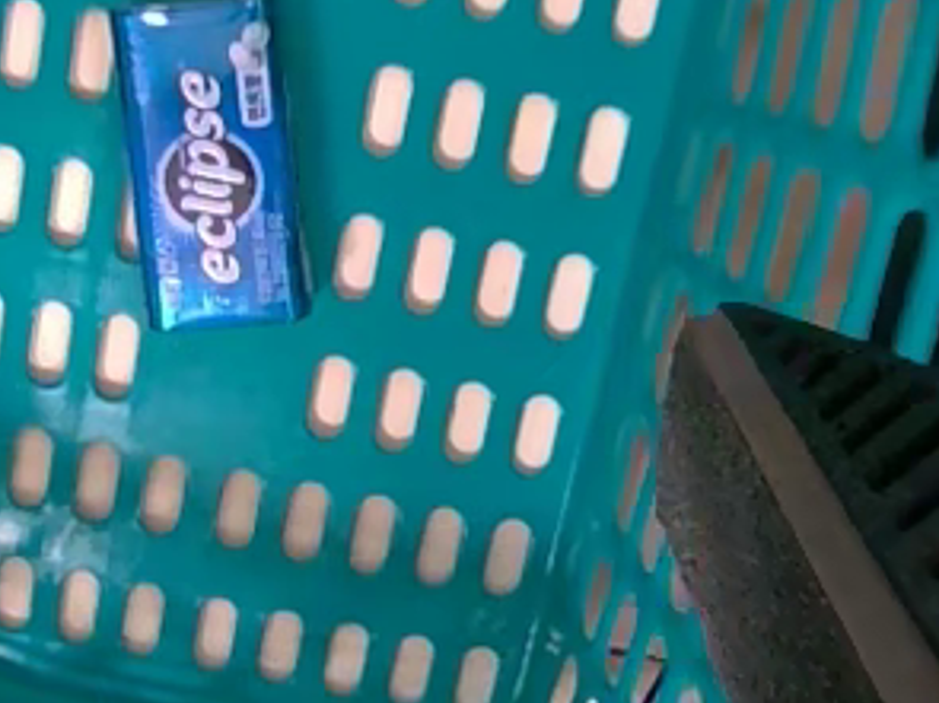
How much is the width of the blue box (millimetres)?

Just about 36 mm.

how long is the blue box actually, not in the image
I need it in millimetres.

Probably 74 mm.

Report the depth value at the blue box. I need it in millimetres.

It's about 281 mm away.

